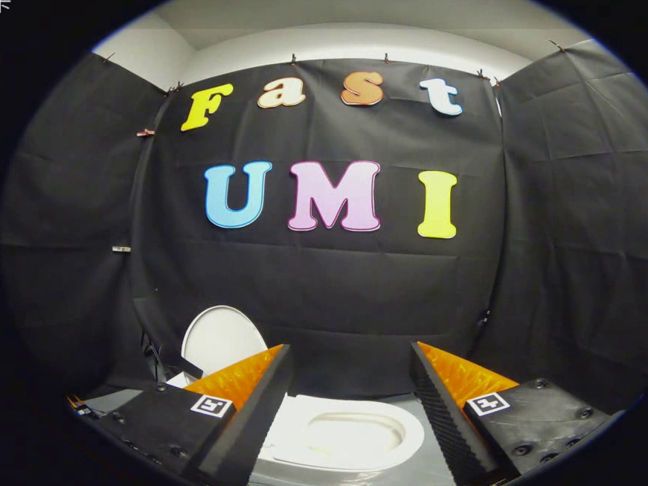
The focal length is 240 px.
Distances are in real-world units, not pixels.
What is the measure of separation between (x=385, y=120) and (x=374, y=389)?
1.476 metres

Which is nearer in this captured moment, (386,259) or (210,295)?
(386,259)

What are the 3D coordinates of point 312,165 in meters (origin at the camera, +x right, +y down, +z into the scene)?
(-0.057, -0.371, 0.959)

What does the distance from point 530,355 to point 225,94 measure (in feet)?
6.762

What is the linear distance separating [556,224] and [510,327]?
1.717 feet

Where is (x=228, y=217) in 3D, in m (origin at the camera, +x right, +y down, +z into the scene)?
(-0.438, -0.129, 1.022)

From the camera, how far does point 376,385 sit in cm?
97.3

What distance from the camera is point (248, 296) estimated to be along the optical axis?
40.81 inches

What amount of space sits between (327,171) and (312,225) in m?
0.265

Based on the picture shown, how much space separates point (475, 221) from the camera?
84.5 cm

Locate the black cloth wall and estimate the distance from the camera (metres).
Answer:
[333,289], 0.972 metres

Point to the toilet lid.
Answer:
(221, 339)

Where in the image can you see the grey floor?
(413, 405)

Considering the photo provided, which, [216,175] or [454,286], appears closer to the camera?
[454,286]

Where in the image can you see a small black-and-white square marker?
(212, 405)

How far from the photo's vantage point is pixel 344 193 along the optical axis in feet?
3.091

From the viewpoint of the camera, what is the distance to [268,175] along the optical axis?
3.255 feet

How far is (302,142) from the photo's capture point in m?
0.965

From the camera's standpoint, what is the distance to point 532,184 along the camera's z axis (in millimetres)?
646

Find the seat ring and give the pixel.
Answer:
(348, 437)

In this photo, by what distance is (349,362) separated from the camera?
984 millimetres
